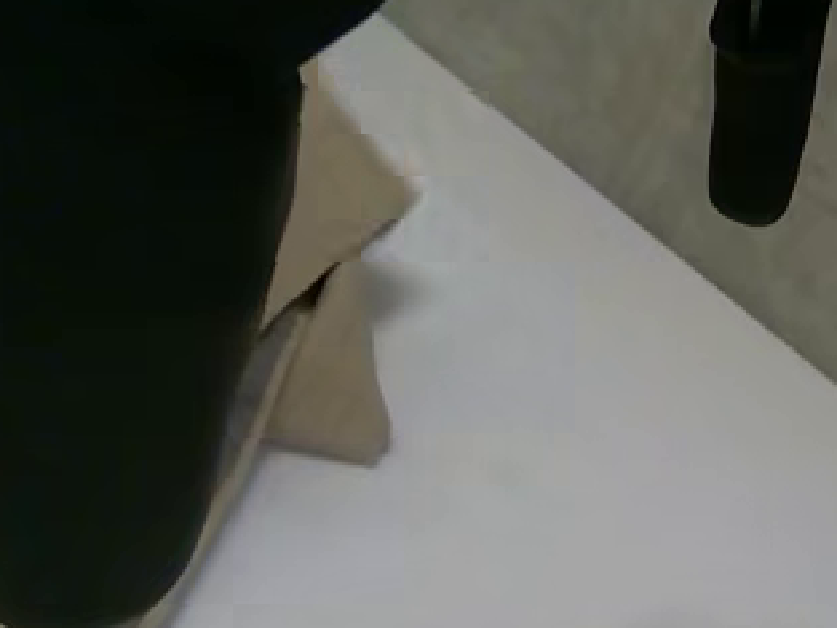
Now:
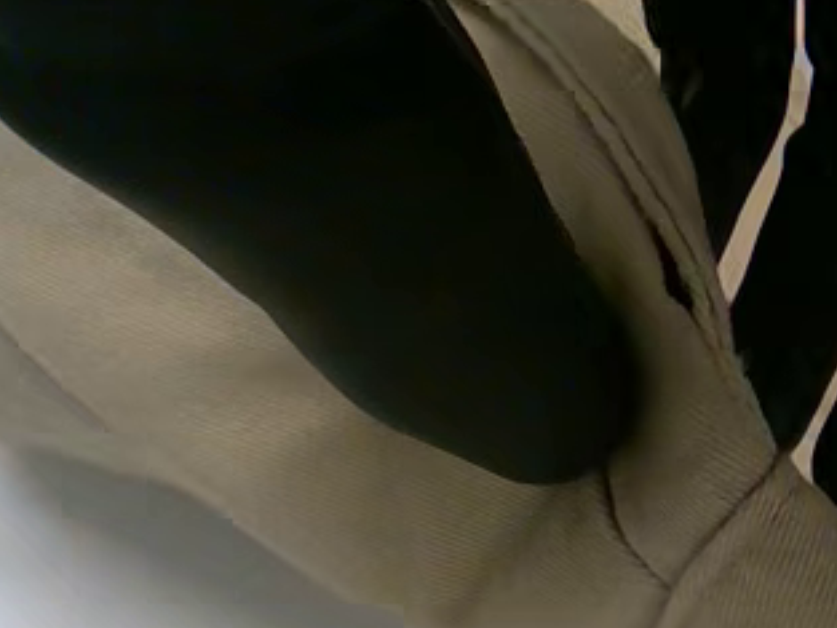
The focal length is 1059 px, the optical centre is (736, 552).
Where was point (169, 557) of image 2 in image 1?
out of view
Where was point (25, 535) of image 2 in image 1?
out of view
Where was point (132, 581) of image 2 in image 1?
out of view
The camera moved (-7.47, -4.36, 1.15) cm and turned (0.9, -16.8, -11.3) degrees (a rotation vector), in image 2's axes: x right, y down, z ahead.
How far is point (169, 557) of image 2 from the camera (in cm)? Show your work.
Same point in image 1: out of view, so can't triangulate
Estimated depth ≈ 21.2 cm
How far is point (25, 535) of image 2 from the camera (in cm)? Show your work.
Same point in image 1: out of view, so can't triangulate
Estimated depth ≈ 20.2 cm
